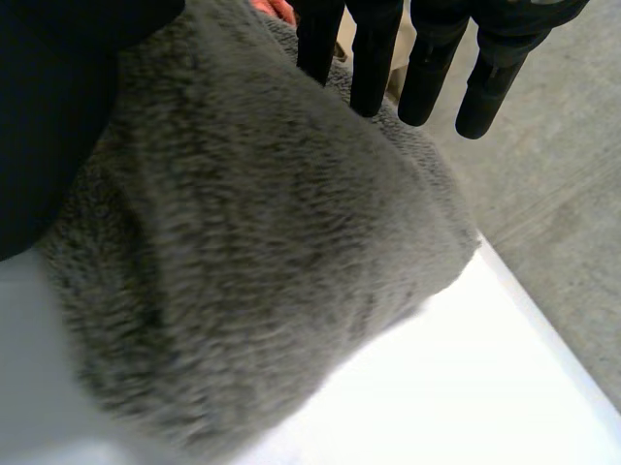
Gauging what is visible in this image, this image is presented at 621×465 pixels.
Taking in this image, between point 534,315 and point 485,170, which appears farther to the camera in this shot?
point 485,170

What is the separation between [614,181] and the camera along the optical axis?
526 millimetres

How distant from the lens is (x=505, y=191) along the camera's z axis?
2.023 feet

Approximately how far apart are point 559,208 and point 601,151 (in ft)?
0.313

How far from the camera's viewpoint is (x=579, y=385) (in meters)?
0.418

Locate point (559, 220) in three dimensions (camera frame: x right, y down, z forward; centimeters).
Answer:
(37.3, -1.3, 56.1)

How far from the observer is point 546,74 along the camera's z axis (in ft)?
1.971

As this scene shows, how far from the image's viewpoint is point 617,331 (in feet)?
1.642

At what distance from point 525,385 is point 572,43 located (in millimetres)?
566

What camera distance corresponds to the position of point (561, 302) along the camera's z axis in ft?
1.789

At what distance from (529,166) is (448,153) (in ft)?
0.443

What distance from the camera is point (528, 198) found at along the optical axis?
1.946 feet

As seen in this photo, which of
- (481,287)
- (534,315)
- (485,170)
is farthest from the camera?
(485,170)

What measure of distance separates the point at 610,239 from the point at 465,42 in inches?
16.52

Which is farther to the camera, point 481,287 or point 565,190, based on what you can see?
point 565,190

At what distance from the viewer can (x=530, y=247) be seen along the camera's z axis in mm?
581

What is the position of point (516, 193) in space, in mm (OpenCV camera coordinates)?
(333, -57, 605)

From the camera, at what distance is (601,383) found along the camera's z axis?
50.2 cm

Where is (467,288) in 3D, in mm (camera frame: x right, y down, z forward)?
(132, 49, 313)

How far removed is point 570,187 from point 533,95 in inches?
6.46

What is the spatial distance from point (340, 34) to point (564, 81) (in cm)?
36.6

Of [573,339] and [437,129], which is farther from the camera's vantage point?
[437,129]

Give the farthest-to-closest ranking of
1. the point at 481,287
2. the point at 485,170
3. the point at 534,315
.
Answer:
the point at 485,170, the point at 534,315, the point at 481,287
